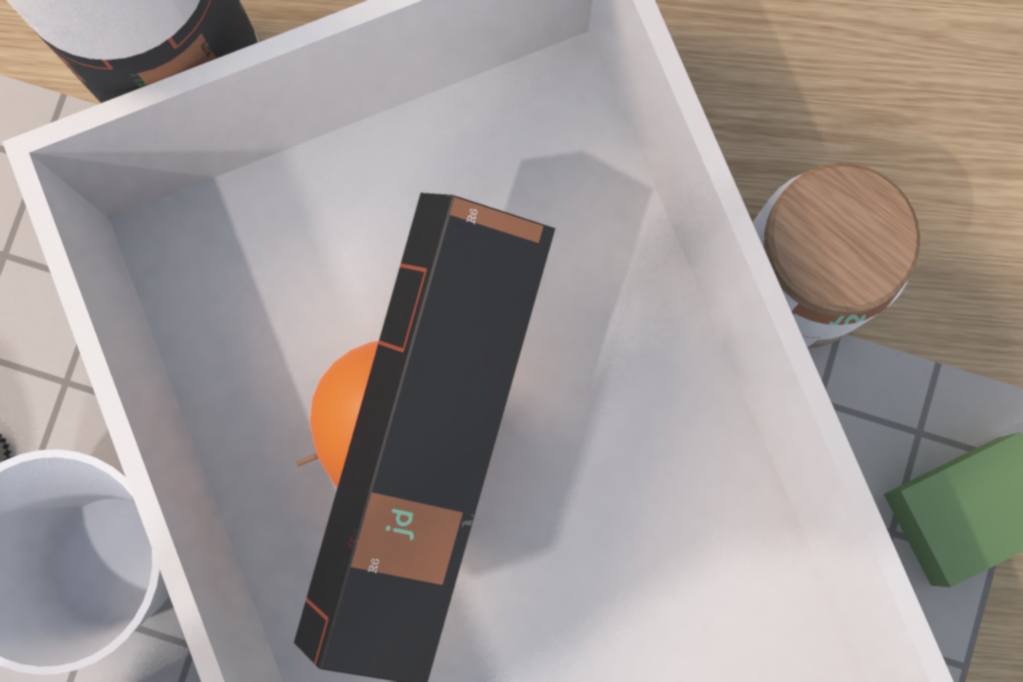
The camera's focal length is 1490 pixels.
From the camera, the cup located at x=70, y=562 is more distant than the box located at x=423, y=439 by 10.1cm.
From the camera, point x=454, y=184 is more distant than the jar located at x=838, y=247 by 10.1cm.
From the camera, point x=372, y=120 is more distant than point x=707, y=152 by 12.3cm.
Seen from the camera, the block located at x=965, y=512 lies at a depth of 65.1cm.
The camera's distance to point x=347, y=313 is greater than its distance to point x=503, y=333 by 10.9cm.
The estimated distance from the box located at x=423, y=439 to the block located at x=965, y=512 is 24.8cm.
